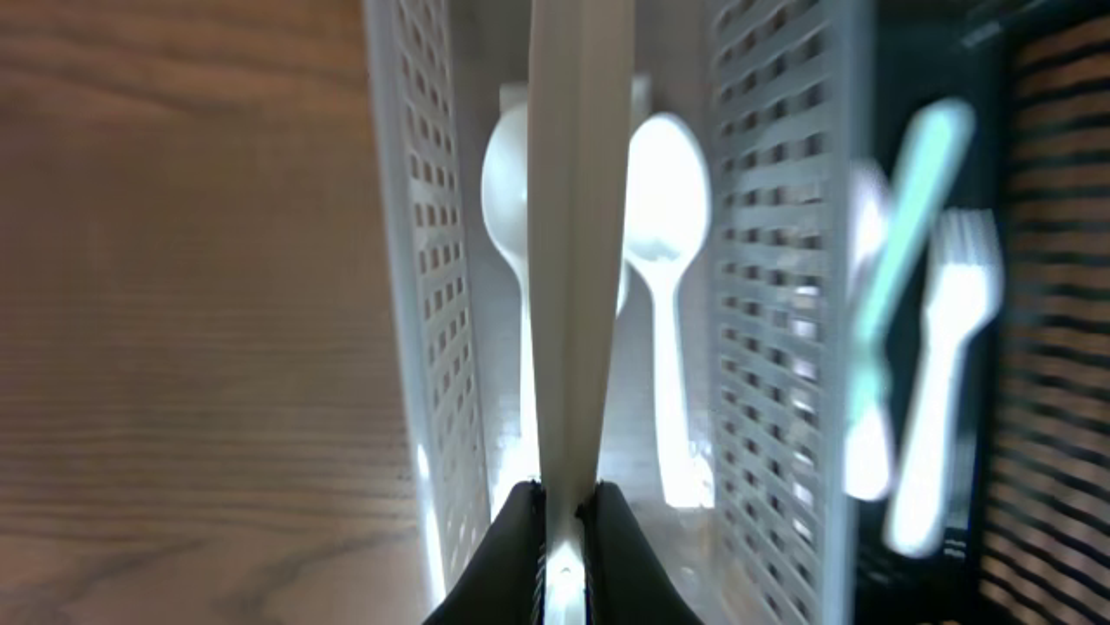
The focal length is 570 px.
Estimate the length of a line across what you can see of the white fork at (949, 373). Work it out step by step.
Actual size ≈ 16.2 cm
Opposite edges: (919, 556), (976, 210)
Size in the image = √((976 - 919)² + (556 - 210)²) = 351 px
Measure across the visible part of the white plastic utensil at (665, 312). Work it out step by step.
Actual size ≈ 16.3 cm
Opposite edges: (662, 490), (669, 115)
Size in the image = √((669 - 662)² + (490 - 115)²) = 375 px
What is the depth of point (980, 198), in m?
0.235
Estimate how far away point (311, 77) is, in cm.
22.2
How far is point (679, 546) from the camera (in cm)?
26.3
